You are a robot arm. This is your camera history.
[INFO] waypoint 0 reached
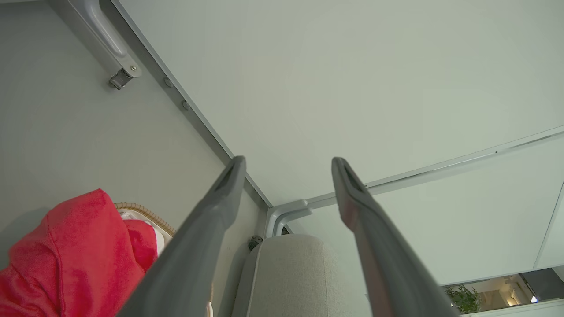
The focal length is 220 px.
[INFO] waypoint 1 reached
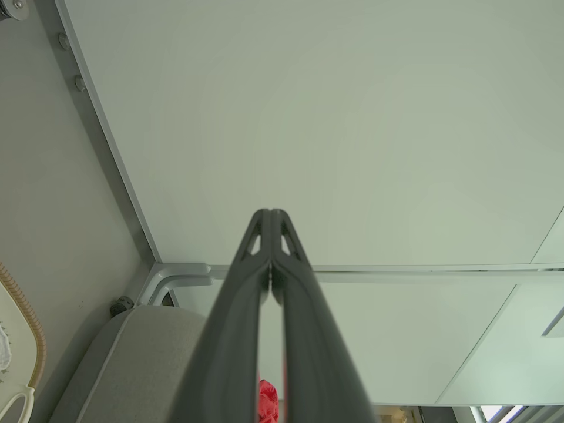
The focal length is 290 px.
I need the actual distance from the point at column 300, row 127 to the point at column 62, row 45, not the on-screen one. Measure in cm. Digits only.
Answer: 56.2
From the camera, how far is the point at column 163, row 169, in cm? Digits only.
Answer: 70.2
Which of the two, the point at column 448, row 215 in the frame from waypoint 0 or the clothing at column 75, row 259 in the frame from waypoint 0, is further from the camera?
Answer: point at column 448, row 215 in the frame from waypoint 0
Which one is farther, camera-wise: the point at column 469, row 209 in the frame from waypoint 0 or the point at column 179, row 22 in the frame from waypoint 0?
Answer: point at column 469, row 209 in the frame from waypoint 0
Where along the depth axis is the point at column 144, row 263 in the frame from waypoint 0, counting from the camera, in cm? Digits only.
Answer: 37.4
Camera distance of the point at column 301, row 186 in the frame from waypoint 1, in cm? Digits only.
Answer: 73.3
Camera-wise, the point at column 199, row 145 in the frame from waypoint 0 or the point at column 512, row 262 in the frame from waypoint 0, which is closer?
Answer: point at column 199, row 145 in the frame from waypoint 0
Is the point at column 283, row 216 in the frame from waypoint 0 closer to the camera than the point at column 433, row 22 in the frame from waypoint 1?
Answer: No
